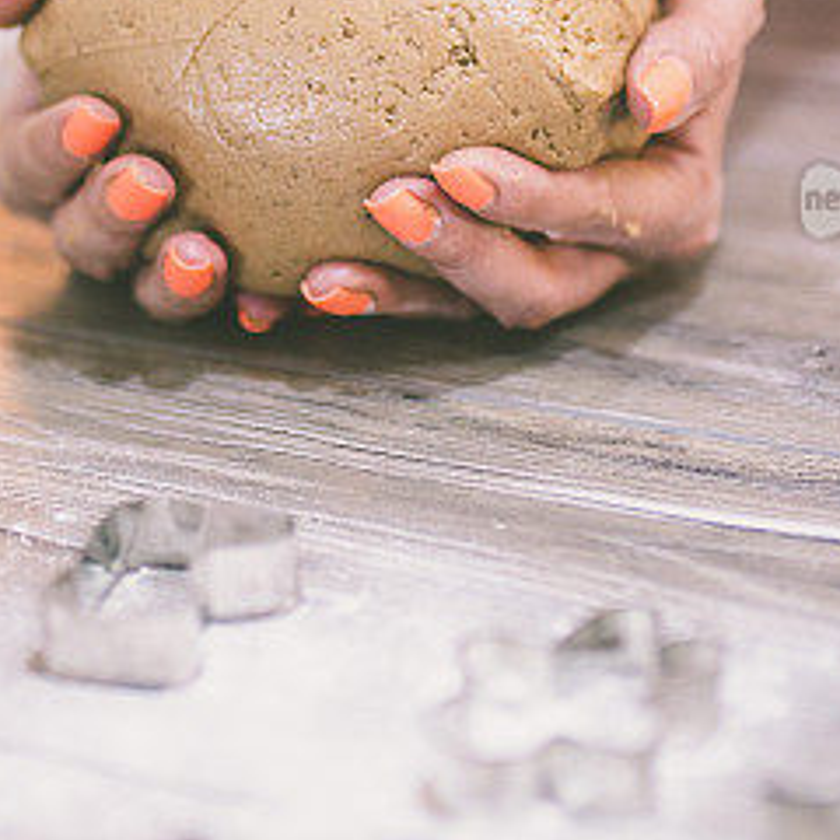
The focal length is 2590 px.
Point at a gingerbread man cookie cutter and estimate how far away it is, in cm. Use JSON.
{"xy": [162, 589], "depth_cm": 46.9}
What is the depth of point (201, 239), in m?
0.550
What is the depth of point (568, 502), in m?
0.497
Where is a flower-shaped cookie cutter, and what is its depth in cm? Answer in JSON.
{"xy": [568, 715], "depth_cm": 42.5}
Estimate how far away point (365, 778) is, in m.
0.415
